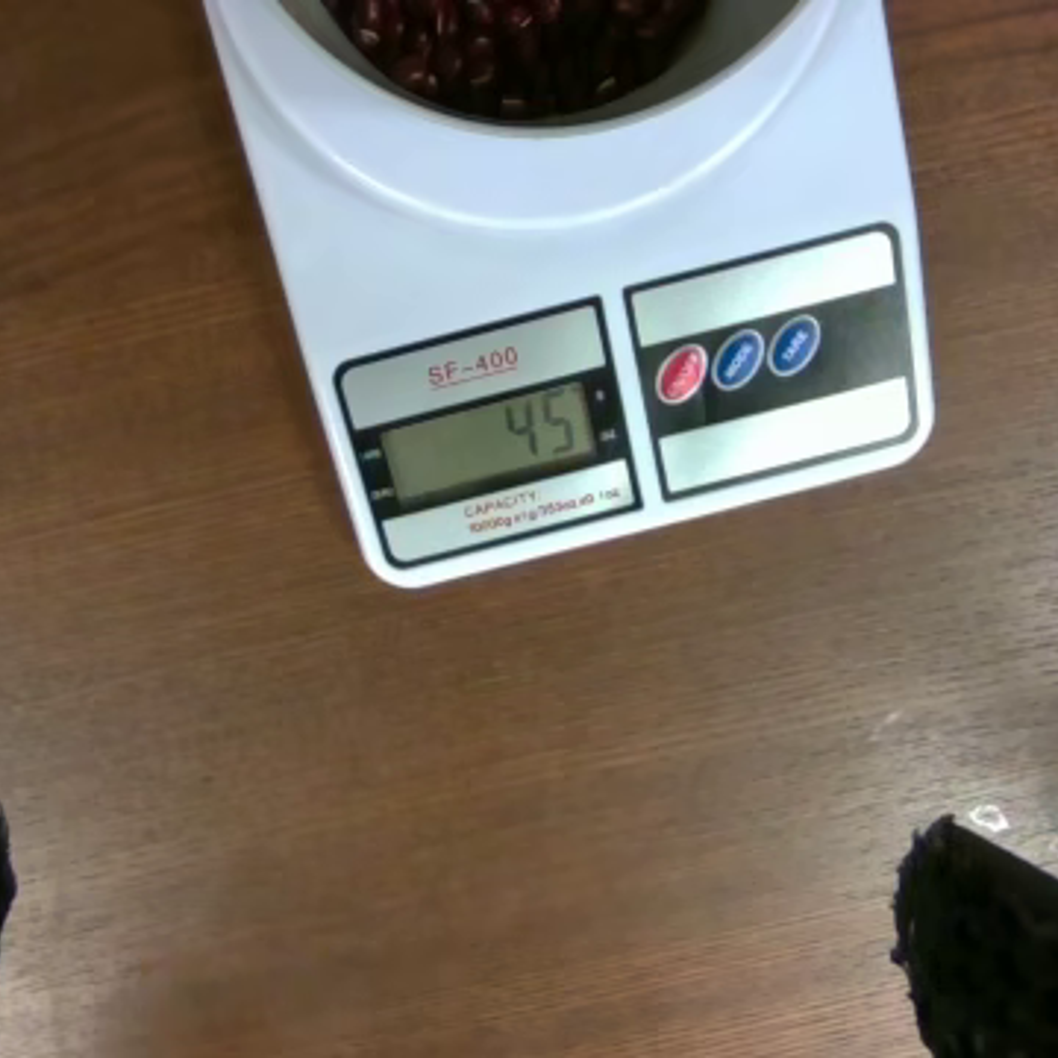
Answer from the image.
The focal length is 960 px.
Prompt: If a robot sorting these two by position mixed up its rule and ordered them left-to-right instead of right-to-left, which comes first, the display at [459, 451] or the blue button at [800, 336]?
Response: The display

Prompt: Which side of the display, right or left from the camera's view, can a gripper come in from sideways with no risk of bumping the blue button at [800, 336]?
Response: Left

